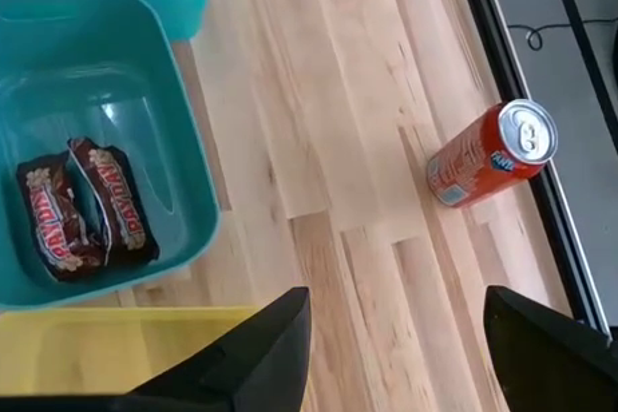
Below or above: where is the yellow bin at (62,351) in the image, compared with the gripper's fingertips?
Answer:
Below
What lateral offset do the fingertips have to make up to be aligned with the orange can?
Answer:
Right 3.8 inches
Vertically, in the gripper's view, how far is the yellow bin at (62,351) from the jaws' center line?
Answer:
Down 5.3 inches
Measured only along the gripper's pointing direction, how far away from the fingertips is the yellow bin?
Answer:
6.5 inches
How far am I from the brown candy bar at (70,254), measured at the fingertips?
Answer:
11.3 inches
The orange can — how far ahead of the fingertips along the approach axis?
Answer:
9.4 inches
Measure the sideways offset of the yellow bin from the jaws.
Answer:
Left 9.0 inches
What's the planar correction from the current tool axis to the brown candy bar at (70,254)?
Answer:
Left 8.5 inches, then down 2.6 inches
